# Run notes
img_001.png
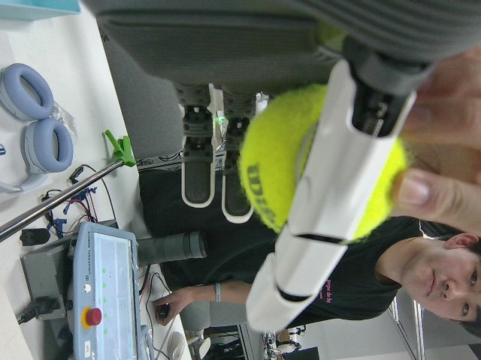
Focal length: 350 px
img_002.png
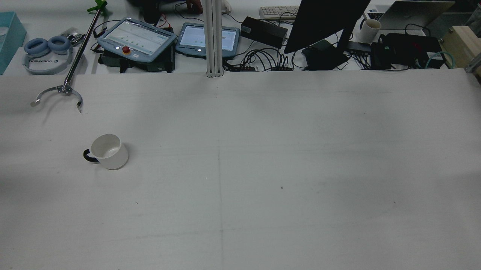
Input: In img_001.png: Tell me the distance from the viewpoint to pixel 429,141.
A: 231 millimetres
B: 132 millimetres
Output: B
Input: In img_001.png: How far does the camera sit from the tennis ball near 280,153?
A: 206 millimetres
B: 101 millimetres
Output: B
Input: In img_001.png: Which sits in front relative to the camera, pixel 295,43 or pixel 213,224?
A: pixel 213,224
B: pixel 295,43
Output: B
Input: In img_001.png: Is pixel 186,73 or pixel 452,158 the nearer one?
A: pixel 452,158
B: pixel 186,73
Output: B
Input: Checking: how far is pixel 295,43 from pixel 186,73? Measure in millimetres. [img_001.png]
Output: 32 millimetres
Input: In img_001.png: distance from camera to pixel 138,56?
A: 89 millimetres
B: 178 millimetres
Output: A
